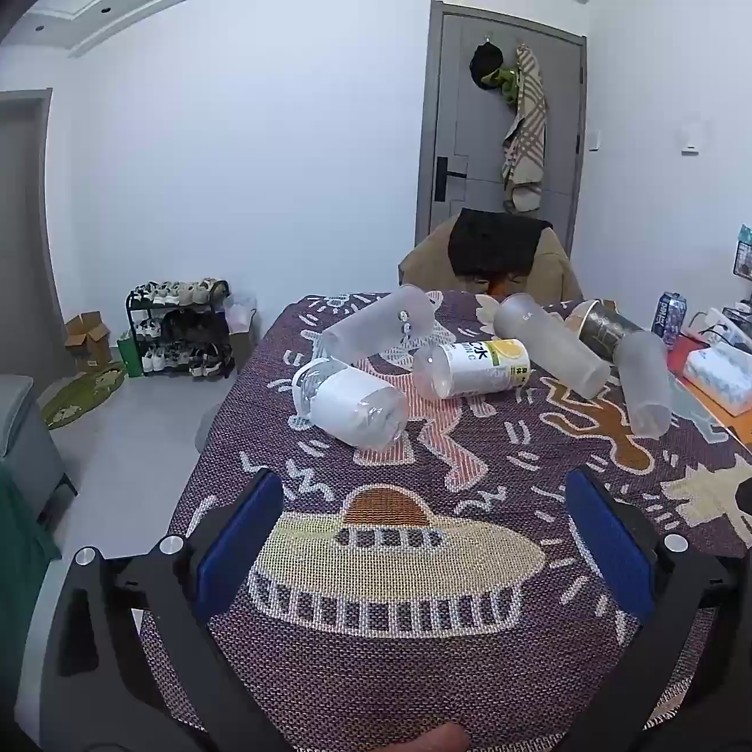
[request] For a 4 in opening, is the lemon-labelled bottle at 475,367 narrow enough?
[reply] Yes
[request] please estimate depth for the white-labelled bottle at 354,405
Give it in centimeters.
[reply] 30.6 cm
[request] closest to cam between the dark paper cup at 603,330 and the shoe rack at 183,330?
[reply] The dark paper cup
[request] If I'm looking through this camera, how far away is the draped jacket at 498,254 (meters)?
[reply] 1.069 m
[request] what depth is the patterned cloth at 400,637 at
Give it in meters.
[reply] 0.180 m
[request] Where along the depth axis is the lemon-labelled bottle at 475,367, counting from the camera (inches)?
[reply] 15.5 in
